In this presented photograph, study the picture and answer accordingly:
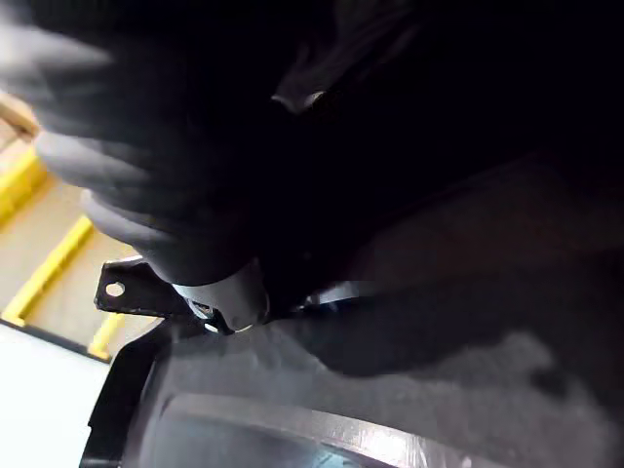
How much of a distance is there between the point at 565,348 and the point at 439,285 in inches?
1.21

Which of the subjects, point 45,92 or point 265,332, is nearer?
point 45,92

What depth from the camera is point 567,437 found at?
60 mm

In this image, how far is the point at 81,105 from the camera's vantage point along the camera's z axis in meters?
0.041

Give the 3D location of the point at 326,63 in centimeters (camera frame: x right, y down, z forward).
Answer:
(0.5, -4.6, 7.5)

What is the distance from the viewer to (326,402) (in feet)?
0.321

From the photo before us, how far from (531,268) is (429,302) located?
27 millimetres

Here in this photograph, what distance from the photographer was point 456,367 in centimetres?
7.8

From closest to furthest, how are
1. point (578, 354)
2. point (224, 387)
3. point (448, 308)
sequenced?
point (578, 354) < point (448, 308) < point (224, 387)

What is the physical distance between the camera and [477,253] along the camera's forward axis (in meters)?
0.084

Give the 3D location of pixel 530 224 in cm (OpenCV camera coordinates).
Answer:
(6.0, -0.5, 7.9)

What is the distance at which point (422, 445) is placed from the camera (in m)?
0.075

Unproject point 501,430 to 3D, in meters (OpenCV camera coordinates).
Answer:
(0.045, 0.042, 0.067)

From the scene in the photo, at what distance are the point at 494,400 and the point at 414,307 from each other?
0.029 meters

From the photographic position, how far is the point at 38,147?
0.160 ft

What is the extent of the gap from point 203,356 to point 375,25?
0.163 metres

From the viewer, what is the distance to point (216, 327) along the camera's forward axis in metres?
0.105

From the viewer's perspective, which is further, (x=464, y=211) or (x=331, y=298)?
(x=331, y=298)

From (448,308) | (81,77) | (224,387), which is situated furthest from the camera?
(224,387)

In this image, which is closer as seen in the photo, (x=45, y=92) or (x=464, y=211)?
(x=45, y=92)

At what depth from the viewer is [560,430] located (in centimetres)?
6.1

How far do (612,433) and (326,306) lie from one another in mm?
78

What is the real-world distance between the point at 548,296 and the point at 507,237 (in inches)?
0.71
